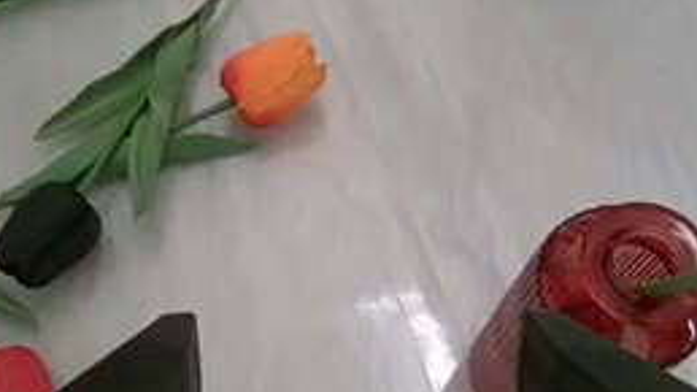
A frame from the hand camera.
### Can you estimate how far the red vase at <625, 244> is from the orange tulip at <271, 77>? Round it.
about 18 centimetres

